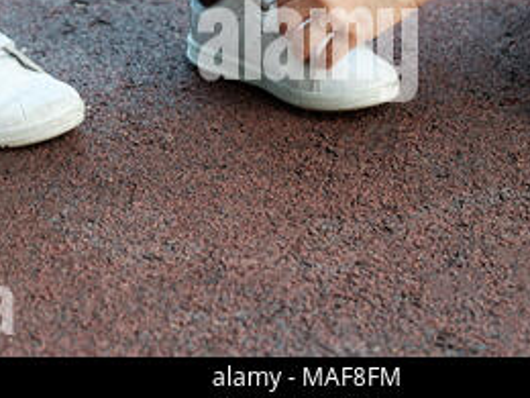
farther from viewpoint pixel (x=335, y=82) vs pixel (x=494, y=280)	pixel (x=335, y=82)
the shoe sole at (x=300, y=96) depth estimate	1.40 m
estimated depth of pixel (x=518, y=172)	1.33 m
lens-to-pixel (x=455, y=239) distance	1.24 m
distance between pixel (x=455, y=239) and the shoe sole at (x=300, y=96)	0.23 m
